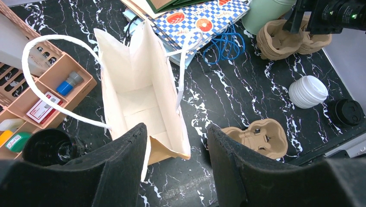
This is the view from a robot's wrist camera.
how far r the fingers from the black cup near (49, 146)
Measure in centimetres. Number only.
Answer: 38.0
